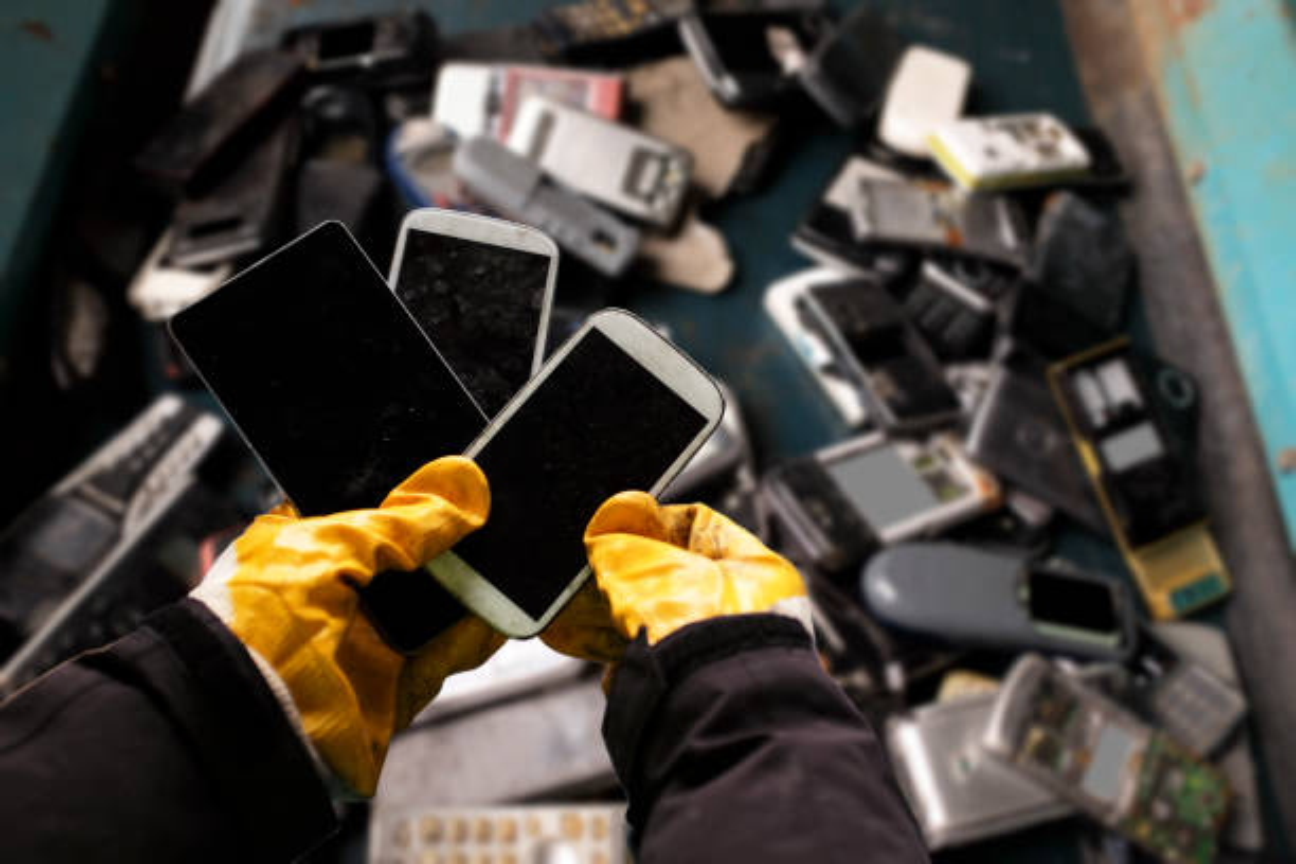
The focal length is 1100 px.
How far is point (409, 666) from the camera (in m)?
0.483
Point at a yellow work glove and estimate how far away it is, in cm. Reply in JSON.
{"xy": [329, 619], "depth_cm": 43.8}
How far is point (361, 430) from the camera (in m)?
0.482
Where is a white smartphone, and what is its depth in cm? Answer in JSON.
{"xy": [574, 462], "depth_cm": 48.0}
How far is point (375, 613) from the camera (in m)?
0.473
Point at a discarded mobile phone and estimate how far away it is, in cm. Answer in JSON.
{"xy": [335, 392], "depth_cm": 48.1}
